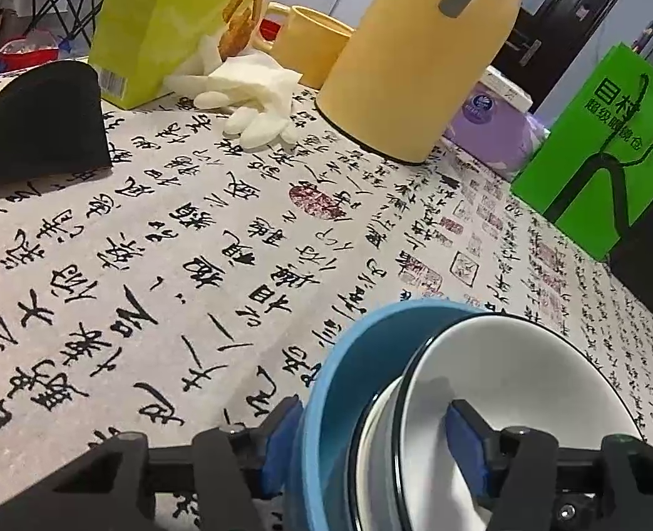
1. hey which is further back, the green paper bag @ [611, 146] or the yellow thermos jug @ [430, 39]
green paper bag
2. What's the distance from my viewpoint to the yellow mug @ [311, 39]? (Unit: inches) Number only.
20.4
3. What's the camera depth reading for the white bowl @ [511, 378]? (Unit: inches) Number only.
6.1
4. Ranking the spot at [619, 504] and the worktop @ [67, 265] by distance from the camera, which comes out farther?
worktop @ [67, 265]
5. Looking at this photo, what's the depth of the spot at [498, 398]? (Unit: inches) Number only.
6.2
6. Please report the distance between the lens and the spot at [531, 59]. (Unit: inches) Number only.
165.5
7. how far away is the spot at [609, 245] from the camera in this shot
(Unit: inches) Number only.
23.7
